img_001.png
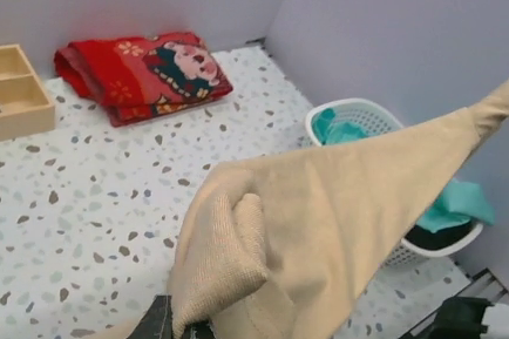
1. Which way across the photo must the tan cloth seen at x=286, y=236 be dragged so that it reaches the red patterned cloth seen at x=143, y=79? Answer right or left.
Left
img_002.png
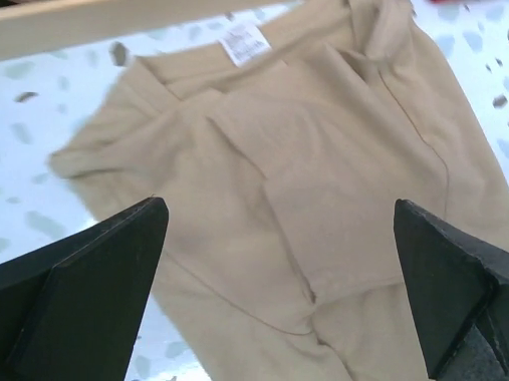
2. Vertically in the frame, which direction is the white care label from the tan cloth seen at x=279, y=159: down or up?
Up
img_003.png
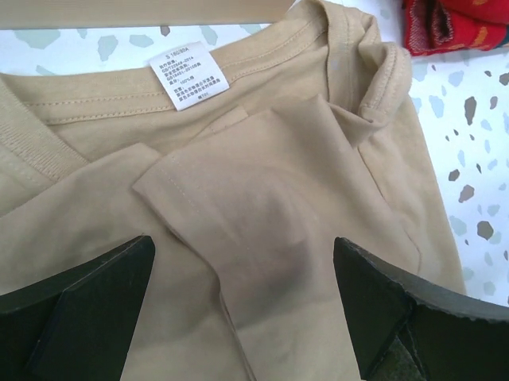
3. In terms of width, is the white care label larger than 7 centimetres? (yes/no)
No
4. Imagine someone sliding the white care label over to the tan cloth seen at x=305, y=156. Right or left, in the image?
Right
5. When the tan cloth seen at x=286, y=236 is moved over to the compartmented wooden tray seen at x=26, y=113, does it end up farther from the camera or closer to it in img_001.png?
Farther
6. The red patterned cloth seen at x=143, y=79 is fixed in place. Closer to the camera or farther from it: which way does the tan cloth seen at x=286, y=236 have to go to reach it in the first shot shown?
Farther
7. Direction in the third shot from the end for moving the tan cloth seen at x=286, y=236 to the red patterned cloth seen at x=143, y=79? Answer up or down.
Up
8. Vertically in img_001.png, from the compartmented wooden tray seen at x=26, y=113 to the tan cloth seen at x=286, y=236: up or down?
Down
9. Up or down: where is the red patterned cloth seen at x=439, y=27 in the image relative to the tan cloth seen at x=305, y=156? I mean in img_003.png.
Up
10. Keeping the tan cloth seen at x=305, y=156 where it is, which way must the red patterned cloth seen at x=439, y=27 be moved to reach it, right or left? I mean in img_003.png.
Left
